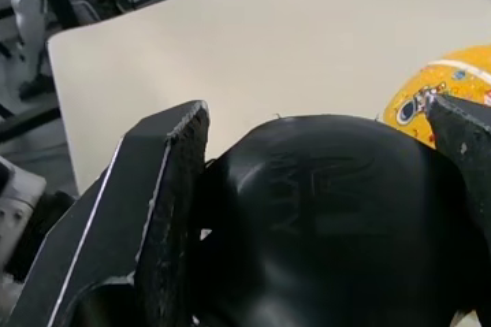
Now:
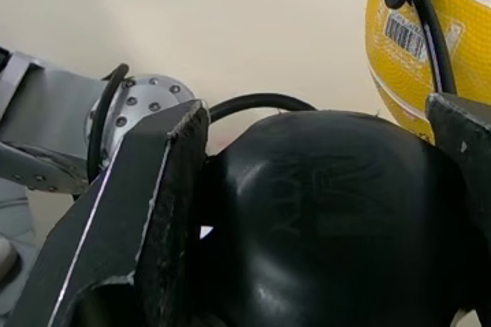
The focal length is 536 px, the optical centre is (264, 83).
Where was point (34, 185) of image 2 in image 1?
hidden
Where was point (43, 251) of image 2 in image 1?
on the gripper
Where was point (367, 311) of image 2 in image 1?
on the gripper
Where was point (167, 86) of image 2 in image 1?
hidden
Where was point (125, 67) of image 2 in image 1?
hidden
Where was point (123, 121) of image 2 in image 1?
hidden
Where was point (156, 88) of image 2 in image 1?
hidden
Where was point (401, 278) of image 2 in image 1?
on the gripper
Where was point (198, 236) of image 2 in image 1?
on the gripper
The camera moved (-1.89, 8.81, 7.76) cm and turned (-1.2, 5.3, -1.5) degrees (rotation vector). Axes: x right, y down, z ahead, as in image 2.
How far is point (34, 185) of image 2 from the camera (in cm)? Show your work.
Same point in image 1: hidden, so can't triangulate
Depth ≈ 27.2 cm
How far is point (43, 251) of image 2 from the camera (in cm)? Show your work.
Same point in image 1: it moves with the camera, so can't triangulate
Depth ≈ 6.3 cm
